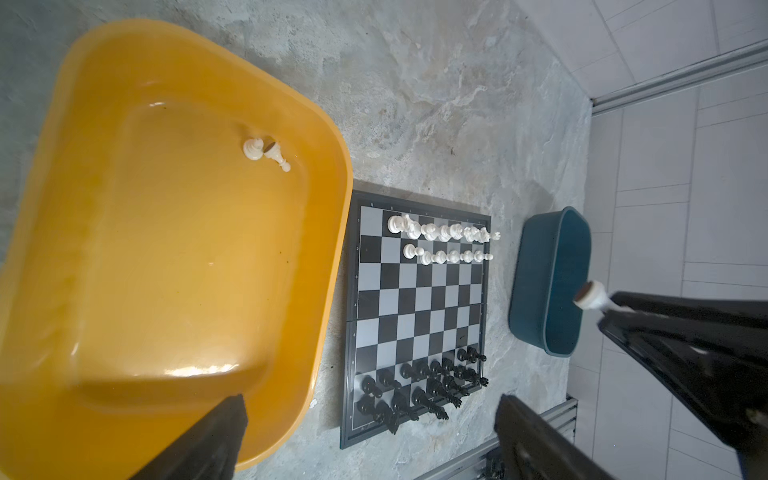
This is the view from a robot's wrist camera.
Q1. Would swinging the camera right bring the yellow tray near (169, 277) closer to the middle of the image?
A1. No

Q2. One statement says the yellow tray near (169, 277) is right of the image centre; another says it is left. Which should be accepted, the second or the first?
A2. The second

